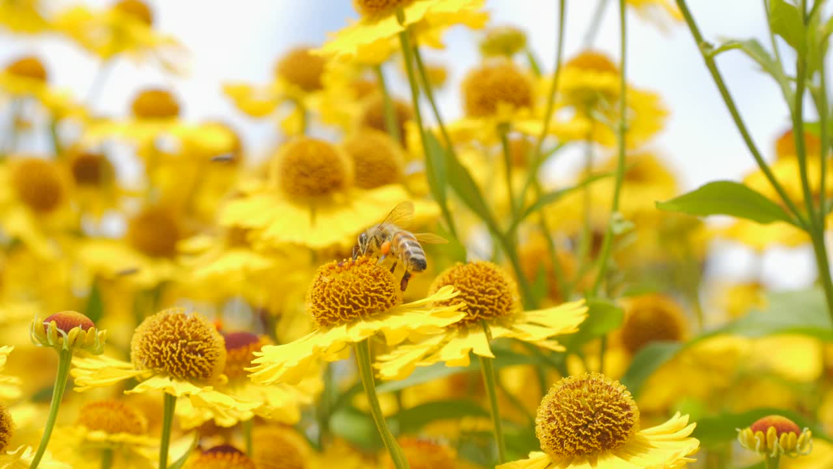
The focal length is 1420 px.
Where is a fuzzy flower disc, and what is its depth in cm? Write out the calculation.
Pixel: (586, 416)
Edge pixels: (535, 429), (636, 404)
Size in pixels = √((636 − 535)² + (429 − 404)²) = 104 px
Physical size ≈ 1.7 cm
Depth = focal length × physical size ÷ size in pixels = 1420 × 1.7 ÷ 104 = 23.2 cm
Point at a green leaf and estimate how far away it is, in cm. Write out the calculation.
Pixel: (728, 202)
Edge pixels: (656, 202), (794, 223)
Size in pixels = √((794 − 656)² + (223 − 202)²) = 140 px
Physical size ≈ 2.7 cm
Depth = focal length × physical size ÷ size in pixels = 1420 × 2.7 ÷ 140 = 27.4 cm
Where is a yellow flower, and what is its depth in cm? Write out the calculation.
Pixel: (354, 319)
Edge pixels: (249, 369), (452, 287)
Size in pixels = √((452 − 249)² + (369 − 287)²) = 219 px
Physical size ≈ 3.7 cm
Depth = focal length × physical size ÷ size in pixels = 1420 × 3.7 ÷ 219 = 24.0 cm
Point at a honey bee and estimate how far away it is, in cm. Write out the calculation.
Pixel: (397, 242)
Edge pixels: (365, 230), (446, 242)
Size in pixels = √((446 − 365)² + (242 − 230)²) = 82 px
Physical size ≈ 1.6 cm
Depth = focal length × physical size ÷ size in pixels = 1420 × 1.6 ÷ 82 = 27.7 cm
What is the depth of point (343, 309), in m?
0.239
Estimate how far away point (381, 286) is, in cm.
24.2
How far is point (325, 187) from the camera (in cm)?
34.9
